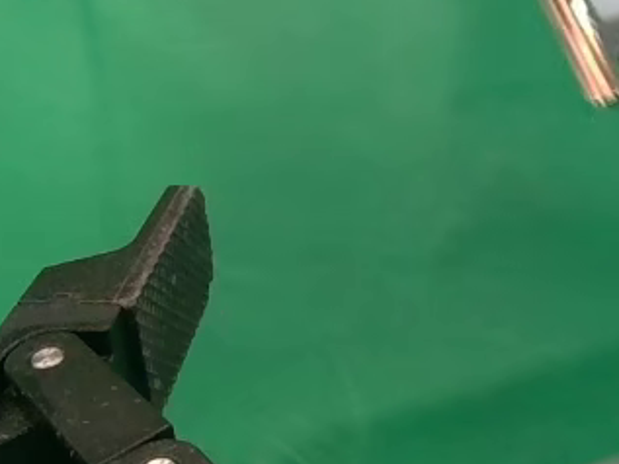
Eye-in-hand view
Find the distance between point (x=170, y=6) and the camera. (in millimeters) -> 370mm
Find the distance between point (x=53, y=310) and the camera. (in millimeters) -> 117mm
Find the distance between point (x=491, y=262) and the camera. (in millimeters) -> 307mm
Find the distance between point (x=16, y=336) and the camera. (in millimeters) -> 112mm
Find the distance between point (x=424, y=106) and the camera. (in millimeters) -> 341mm
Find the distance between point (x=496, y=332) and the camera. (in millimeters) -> 294mm
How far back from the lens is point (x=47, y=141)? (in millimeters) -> 340mm
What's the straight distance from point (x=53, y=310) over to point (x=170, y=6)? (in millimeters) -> 276mm
